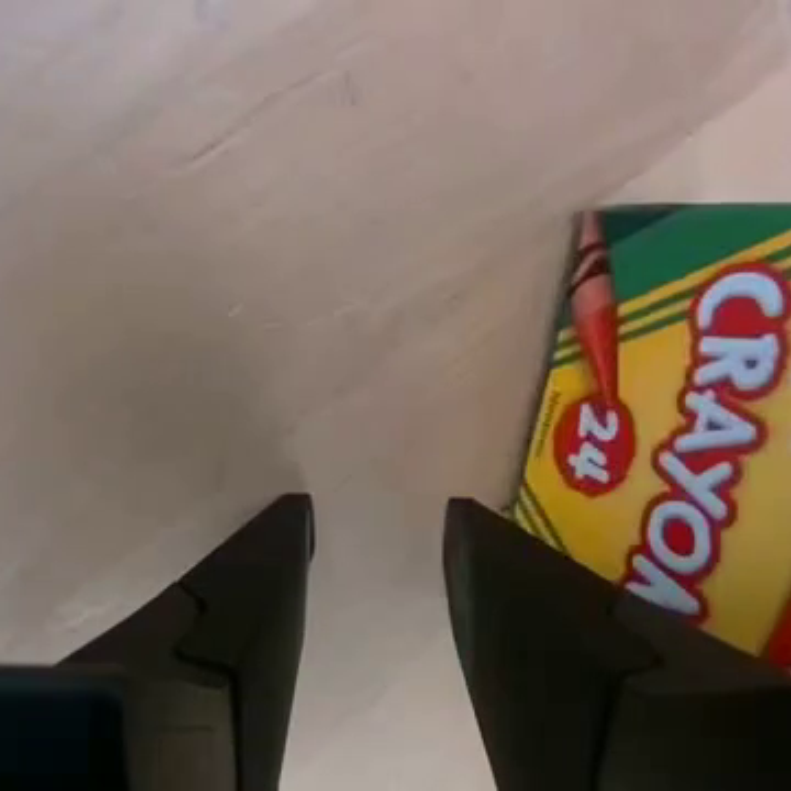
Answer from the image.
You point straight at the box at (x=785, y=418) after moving 5.0 centimetres to the right and 2.4 centimetres up.
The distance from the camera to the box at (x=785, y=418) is 8.7 centimetres.
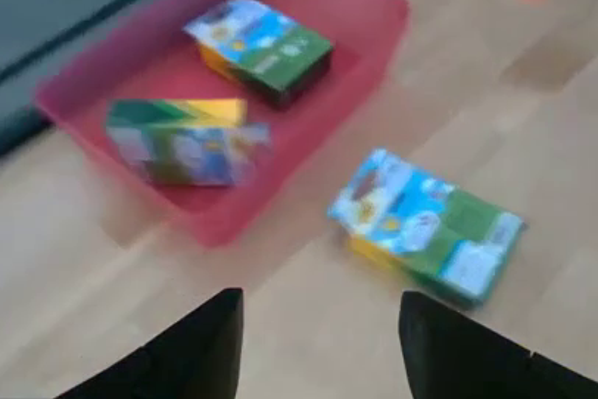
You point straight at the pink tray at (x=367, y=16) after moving 6.9 centimetres to the right and 8.7 centimetres up.
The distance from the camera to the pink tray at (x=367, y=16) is 41.6 centimetres.
